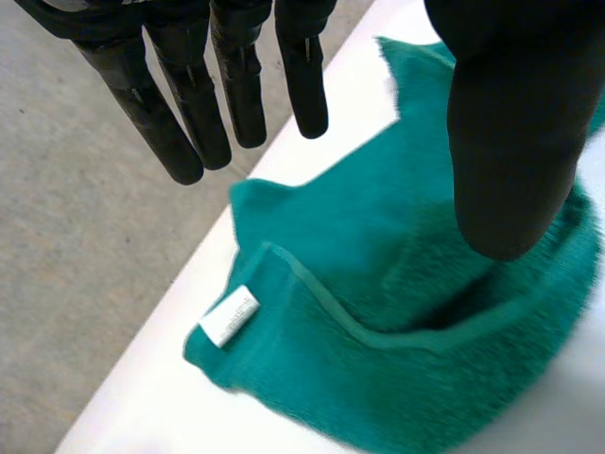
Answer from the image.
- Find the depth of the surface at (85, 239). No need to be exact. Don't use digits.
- fifty-seven centimetres
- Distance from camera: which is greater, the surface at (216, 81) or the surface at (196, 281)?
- the surface at (216, 81)
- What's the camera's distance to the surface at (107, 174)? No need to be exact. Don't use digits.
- fifty-eight centimetres
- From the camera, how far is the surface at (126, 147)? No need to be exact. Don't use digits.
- fifty-nine centimetres
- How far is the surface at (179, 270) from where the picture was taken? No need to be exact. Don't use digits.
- sixty-four centimetres
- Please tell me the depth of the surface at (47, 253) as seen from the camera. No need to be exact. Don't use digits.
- fifty-four centimetres
